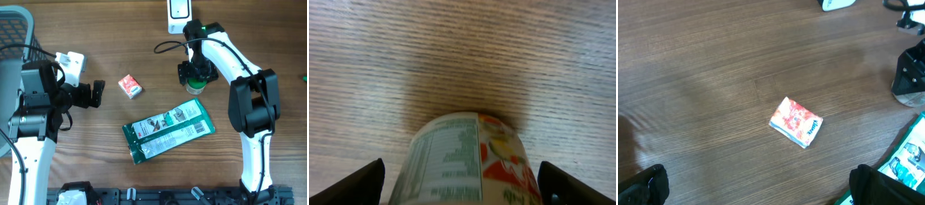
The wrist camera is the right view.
What gripper opening do I need for the small red-and-white tissue packet near column 795, row 122? Say it as you would aloud.
Eight centimetres.

How far from the camera would you say the small red-and-white tissue packet near column 795, row 122 is? Say it as you would aloud.
Thirty-two centimetres.

